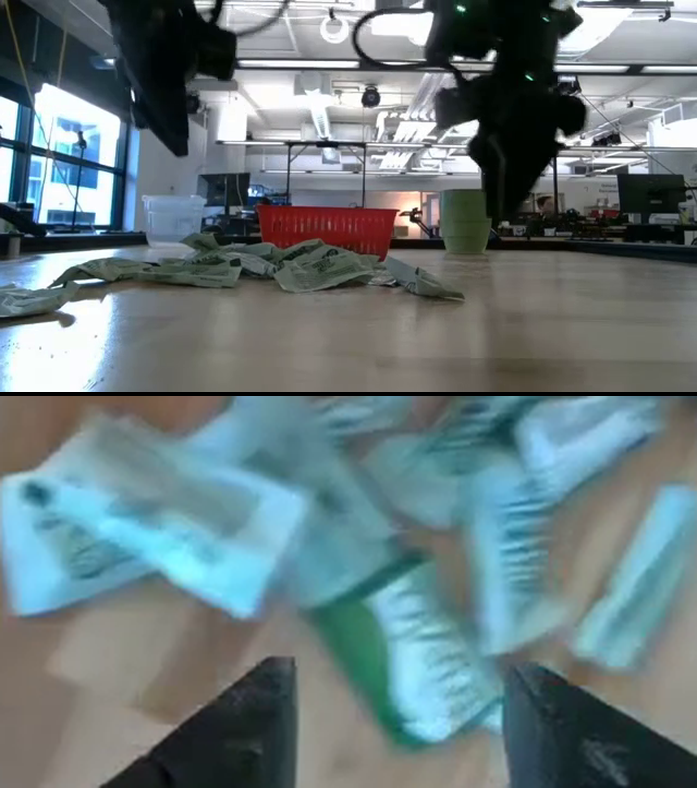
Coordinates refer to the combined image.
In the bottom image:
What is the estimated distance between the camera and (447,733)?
22.5 centimetres

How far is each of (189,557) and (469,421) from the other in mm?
83

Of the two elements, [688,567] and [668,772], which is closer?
[668,772]

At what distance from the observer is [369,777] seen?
226 millimetres

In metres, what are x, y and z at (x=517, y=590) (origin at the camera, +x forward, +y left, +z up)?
(0.227, -0.048, 0.001)

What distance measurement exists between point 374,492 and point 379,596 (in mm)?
29

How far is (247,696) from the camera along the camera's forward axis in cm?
9.6

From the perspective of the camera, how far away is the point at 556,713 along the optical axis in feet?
0.307

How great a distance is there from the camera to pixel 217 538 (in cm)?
18.5

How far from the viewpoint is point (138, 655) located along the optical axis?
0.205m

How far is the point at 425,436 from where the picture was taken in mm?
214

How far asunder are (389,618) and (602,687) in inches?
3.02

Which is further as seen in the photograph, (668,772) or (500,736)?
(500,736)

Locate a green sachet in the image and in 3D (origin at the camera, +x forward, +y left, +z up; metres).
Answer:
(405, 657), at (0.220, -0.016, -0.018)

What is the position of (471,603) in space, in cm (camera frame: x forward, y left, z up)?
(22.8, -3.5, -0.3)

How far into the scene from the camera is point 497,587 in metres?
0.223

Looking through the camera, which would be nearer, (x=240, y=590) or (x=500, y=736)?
(x=240, y=590)
